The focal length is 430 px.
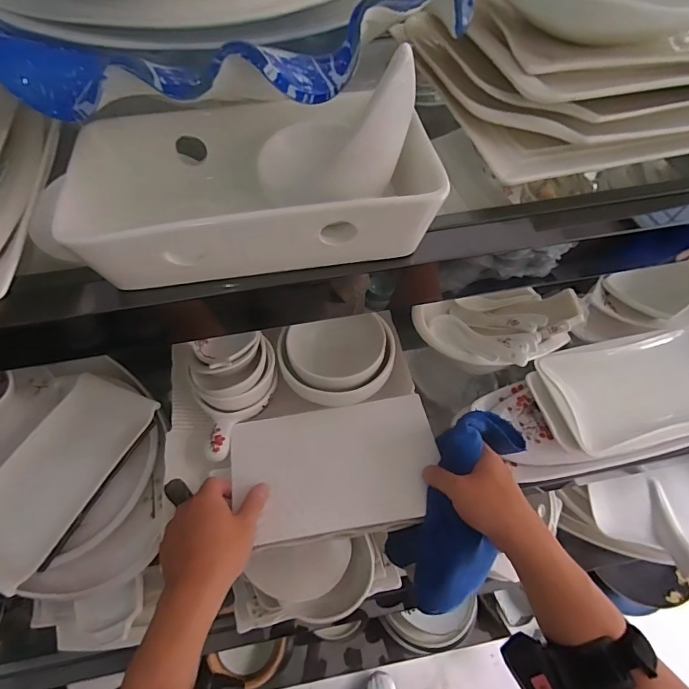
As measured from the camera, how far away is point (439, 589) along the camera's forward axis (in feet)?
1.621

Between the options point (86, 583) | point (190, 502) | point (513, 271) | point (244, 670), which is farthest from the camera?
point (513, 271)

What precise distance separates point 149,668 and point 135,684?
0.013 m

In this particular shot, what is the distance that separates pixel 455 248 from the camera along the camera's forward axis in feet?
5.750

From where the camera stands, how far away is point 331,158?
0.818 ft

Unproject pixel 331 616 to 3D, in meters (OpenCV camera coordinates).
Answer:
(-0.023, 0.455, 0.713)

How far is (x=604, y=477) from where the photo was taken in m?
0.811

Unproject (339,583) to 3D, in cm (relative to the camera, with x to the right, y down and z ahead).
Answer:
(-0.9, 41.5, 74.2)

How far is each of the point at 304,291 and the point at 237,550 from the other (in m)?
0.509

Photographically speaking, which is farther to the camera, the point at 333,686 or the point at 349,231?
the point at 333,686

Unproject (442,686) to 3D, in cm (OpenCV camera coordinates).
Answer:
(27.0, 95.3, 119.4)

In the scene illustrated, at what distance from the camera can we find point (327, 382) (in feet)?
1.800

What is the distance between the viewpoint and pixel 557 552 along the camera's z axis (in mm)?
387

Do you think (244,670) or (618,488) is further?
(244,670)

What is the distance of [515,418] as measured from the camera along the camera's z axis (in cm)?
58.6

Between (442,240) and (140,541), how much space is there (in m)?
1.509

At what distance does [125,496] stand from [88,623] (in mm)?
311

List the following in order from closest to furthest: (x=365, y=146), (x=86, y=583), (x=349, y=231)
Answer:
(x=365, y=146) < (x=349, y=231) < (x=86, y=583)

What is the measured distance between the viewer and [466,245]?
1.746 metres

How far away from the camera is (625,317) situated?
2.279ft

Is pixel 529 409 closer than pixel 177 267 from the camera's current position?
No

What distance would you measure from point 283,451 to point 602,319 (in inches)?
21.39

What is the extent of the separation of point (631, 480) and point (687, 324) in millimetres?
348
